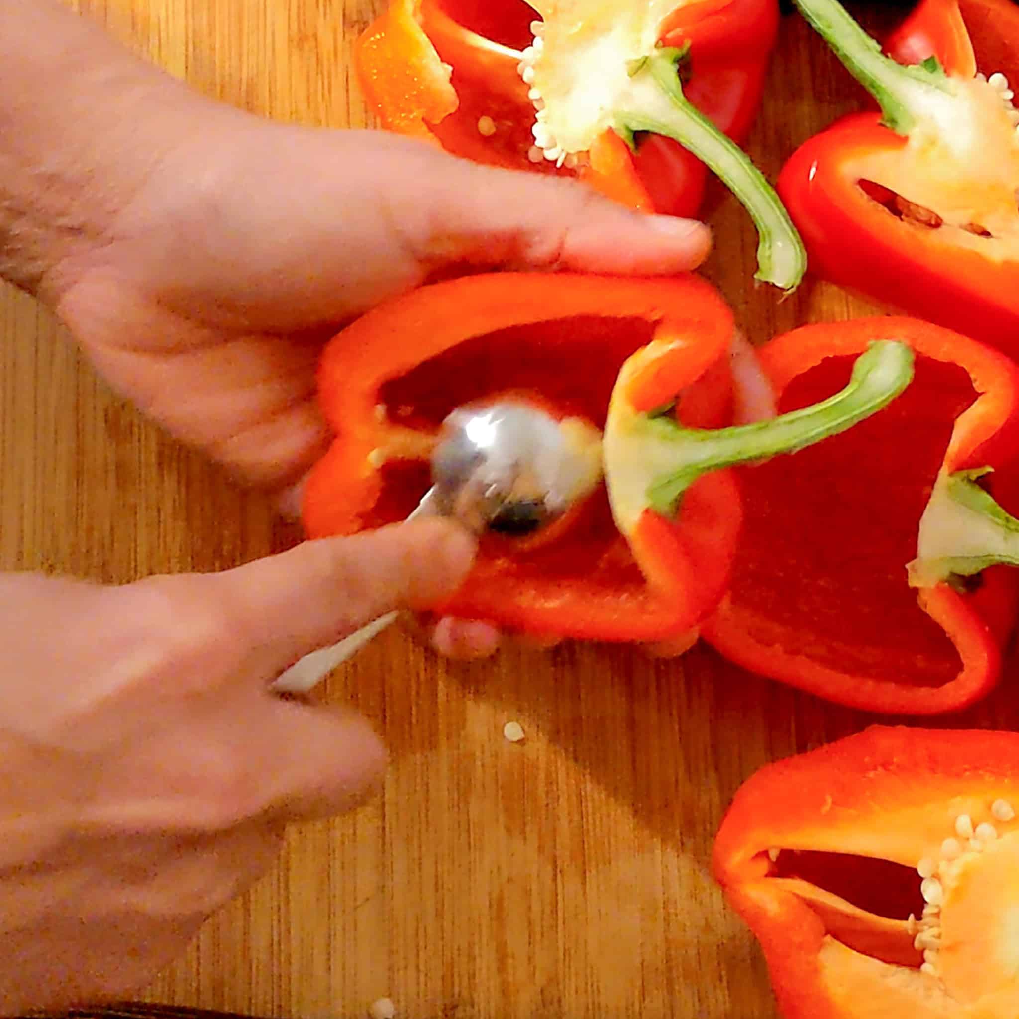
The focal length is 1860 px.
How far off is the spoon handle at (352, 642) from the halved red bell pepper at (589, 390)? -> About 8.2 cm.
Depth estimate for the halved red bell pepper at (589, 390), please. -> About 41.1 cm.
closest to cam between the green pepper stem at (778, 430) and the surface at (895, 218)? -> The green pepper stem at (778, 430).
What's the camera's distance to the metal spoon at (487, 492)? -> About 38.6 cm.
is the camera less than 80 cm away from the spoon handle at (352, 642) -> Yes.
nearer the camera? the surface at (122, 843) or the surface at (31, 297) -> The surface at (122, 843).
